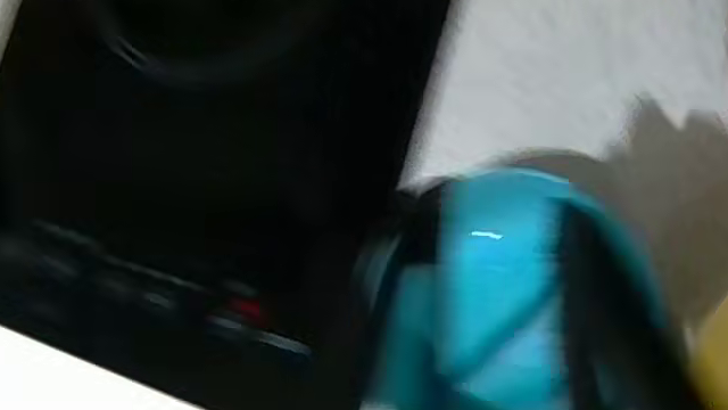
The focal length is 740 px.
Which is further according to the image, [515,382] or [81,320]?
[81,320]

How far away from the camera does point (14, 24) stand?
0.478m

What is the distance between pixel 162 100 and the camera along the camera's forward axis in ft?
1.361

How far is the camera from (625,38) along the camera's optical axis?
316mm

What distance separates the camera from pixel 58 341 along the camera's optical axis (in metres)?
0.412

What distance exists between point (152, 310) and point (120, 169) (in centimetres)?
8.3

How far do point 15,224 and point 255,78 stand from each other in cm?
17.4

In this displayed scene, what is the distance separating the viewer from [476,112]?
33.7 cm

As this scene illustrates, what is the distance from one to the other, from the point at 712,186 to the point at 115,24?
1.107 feet

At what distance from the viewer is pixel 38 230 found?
43.4 centimetres

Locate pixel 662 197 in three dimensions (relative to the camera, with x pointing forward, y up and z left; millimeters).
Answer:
(295, 3, -123)

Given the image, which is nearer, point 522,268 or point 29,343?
point 522,268

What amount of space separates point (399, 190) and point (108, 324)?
0.177 meters

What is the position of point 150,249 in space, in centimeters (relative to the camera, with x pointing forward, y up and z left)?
(39.5, -2.4, 11.1)

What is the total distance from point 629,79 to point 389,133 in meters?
0.111

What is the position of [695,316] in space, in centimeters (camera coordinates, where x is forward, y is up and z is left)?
(28.0, -4.4, -13.1)

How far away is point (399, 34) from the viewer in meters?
0.360

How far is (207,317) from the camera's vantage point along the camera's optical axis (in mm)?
372

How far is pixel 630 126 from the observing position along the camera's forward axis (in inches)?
12.07

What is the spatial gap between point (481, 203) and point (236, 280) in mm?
142
